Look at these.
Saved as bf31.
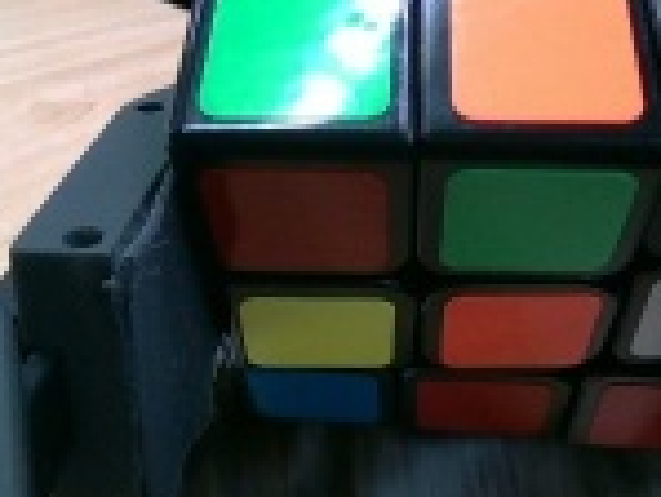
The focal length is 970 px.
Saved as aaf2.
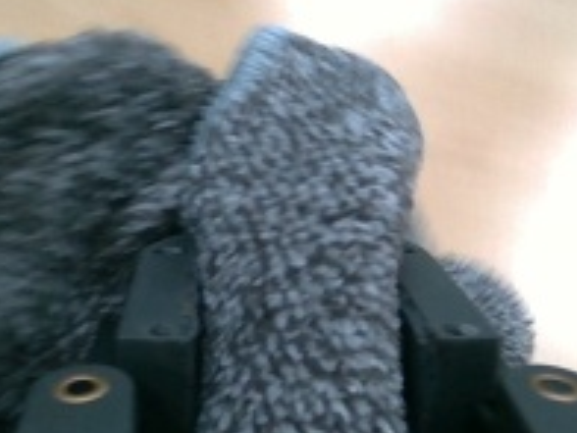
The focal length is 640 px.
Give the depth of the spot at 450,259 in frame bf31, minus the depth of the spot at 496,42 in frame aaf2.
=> -10.3 in
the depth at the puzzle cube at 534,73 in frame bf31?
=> 3.1 in
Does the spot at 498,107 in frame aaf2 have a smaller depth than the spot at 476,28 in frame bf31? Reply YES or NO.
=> NO
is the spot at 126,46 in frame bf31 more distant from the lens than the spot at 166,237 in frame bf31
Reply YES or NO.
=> YES
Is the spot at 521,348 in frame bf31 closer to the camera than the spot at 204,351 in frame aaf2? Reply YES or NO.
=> NO
